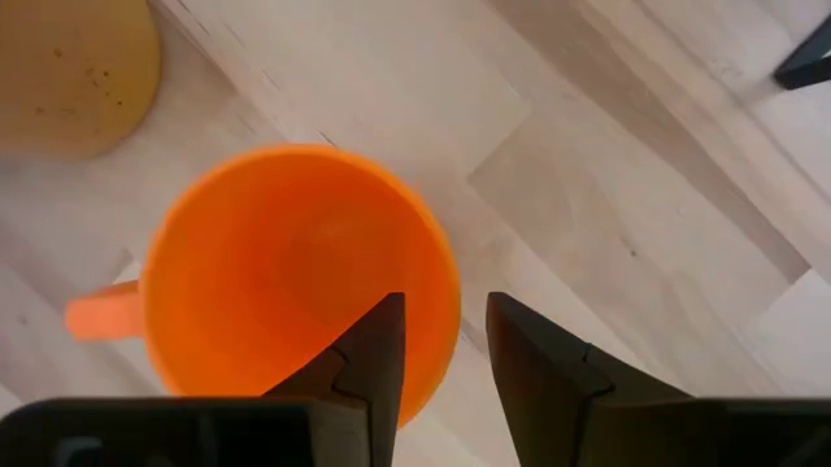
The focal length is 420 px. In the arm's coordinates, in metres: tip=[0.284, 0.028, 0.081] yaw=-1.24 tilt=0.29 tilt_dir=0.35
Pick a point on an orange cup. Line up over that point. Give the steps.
Orange cup: pixel (287, 271)
Where the gripper would land: (453, 307)
Gap right in the image ≈ -0.065 m
Gap up in the image ≈ -0.001 m
Image right, in the arm's axes = (cos(yaw), sin(yaw)) = (cos(-1.24), sin(-1.24)) = (0.325, -0.946)
Image up, in the arm's axes = (-sin(yaw), cos(yaw)) = (0.946, 0.325)
Move = gap right * image right + gap up * image up = -0.065 * (0.325, -0.946) + (-0.001) * (0.946, 0.325) = (-0.022, 0.061) m
Goal = tip + move = (0.284, 0.028) + (-0.022, 0.061) = (0.262, 0.089) m
Distance to move = sqrt((-0.022)^2 + 0.061^2) = 0.065 m
Lined up to begin with (within 0.02 m)? 0.065 >= 0.02, so no
